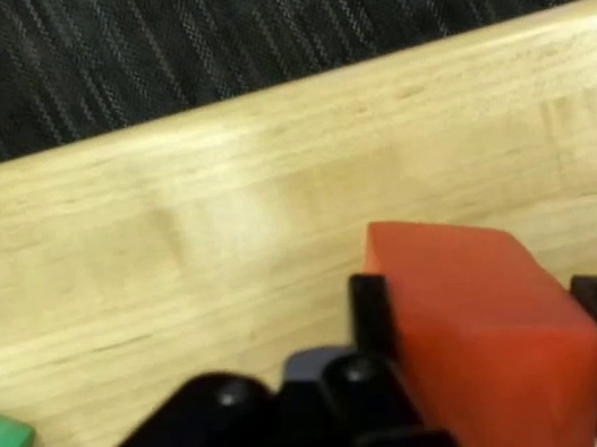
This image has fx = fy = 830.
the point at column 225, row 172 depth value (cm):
24.2
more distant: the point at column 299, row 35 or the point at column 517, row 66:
point at column 299, row 35
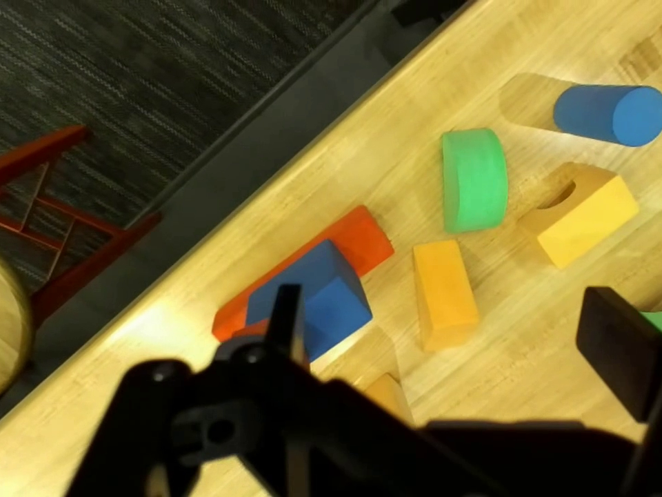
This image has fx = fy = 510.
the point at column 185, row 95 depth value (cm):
123.8
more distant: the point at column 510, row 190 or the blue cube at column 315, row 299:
point at column 510, row 190
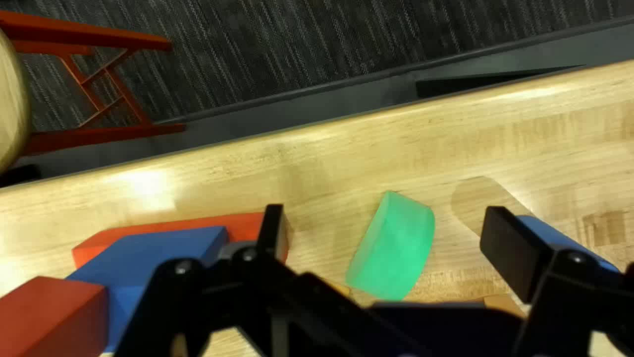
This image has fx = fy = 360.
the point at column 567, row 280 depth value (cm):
9.7
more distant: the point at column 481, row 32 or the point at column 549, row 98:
point at column 481, row 32
